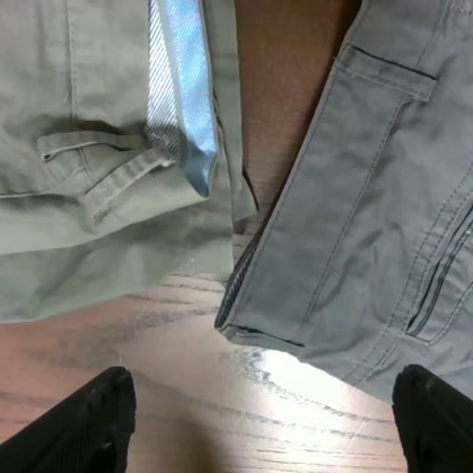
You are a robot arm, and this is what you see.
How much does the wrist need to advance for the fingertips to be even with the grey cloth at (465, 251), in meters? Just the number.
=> 0.141
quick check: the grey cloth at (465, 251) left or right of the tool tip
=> right
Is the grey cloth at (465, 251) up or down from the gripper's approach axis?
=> down
